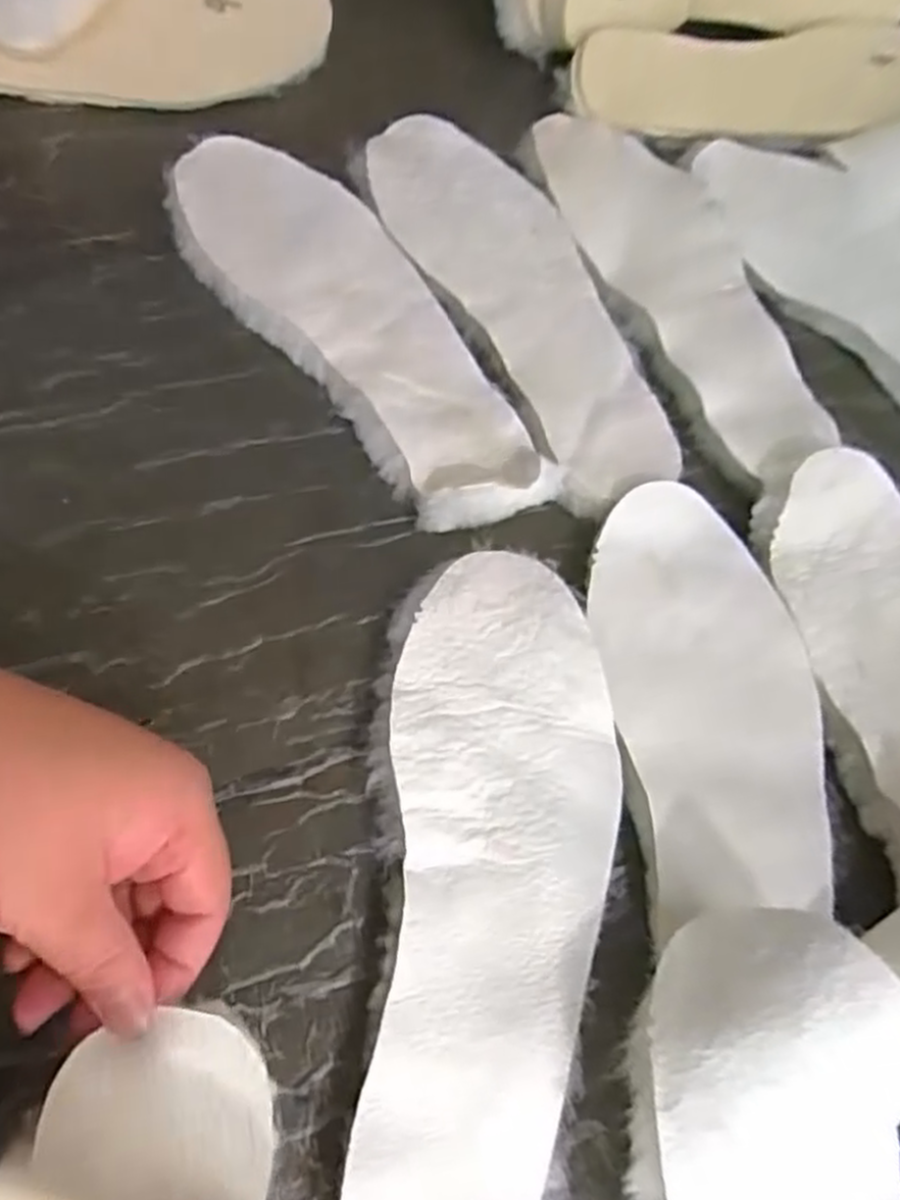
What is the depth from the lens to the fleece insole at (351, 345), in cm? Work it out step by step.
Edge pixels: (195, 144), (520, 511)
Physical size across the view ≈ 25.5 cm
Apparent size = √((520 - 195)² + (511 - 144)²) = 490 px
Focal length ≈ 800 px
Distance from the camera = focal length × physical size / apparent size = 800 × 25.5 / 490 = 41.6 cm
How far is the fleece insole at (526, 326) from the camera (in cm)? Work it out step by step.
Edge pixels: (407, 116), (642, 483)
Physical size across the view ≈ 23.6 cm
Apparent size = √((642 - 407)² + (483 - 116)²) = 436 px
Distance from the camera = focal length × physical size / apparent size = 800 × 23.6 / 436 = 43.3 cm
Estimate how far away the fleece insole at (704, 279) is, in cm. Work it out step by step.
Edge pixels: (559, 112), (786, 477)
Physical size across the view ≈ 24.2 cm
Apparent size = √((786 - 559)² + (477 - 112)²) = 430 px
Distance from the camera = focal length × physical size / apparent size = 800 × 24.2 / 430 = 45.0 cm
